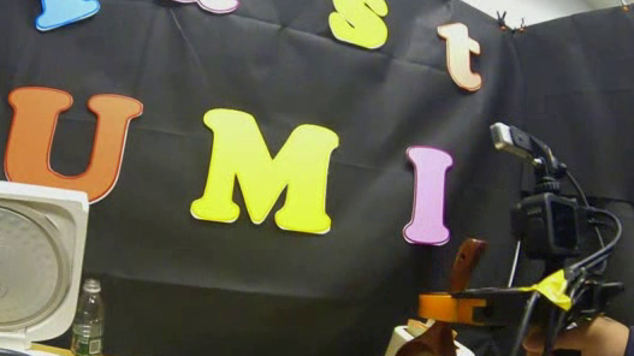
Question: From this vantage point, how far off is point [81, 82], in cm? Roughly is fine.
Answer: Depth: 70 centimetres.

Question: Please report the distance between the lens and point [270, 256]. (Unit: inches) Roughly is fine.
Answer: It's about 34 inches away.

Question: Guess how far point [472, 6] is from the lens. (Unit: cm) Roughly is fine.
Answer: It's roughly 115 centimetres from the lens.

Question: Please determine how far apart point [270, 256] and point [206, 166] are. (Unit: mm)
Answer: approx 273 millimetres

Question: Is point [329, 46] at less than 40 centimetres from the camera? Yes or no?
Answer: No.

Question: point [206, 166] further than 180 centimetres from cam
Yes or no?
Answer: No.

